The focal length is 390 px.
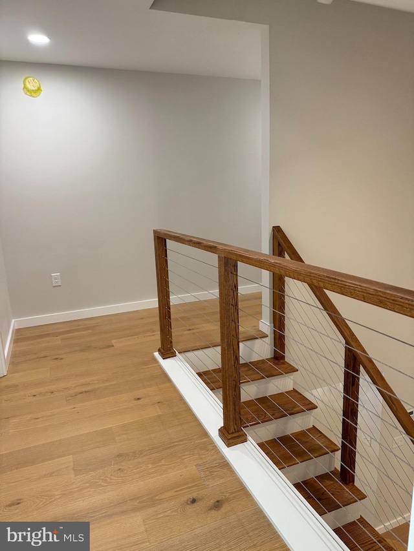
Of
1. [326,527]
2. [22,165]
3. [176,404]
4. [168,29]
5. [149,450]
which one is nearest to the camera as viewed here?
[326,527]

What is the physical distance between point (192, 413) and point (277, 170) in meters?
1.74

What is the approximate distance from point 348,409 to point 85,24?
9.35ft

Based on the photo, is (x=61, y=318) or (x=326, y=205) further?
(x=61, y=318)

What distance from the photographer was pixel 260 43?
2.99 meters

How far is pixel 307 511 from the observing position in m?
1.39

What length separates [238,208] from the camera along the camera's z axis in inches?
164

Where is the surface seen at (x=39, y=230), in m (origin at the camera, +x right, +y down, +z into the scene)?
(-1.49, -0.40, 3.50)

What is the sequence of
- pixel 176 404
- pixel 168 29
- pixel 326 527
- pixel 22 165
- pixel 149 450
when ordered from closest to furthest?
1. pixel 326 527
2. pixel 149 450
3. pixel 176 404
4. pixel 168 29
5. pixel 22 165

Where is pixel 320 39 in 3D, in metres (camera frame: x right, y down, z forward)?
(0.80, -1.66, 2.78)

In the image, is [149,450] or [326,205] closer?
[149,450]

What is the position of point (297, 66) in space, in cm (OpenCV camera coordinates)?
(63, -145, 274)

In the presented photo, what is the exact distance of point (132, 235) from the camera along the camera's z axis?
3816 millimetres

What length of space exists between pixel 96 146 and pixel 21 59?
0.84 m

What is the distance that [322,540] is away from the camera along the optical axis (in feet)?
4.16

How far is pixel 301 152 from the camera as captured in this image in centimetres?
286

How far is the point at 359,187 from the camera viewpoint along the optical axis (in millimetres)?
3119

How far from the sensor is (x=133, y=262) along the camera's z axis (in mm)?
3865

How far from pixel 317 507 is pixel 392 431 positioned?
1.65 m

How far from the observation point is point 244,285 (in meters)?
4.30

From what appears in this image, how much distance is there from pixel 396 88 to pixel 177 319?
8.69 ft

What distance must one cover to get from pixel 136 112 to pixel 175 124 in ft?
1.24
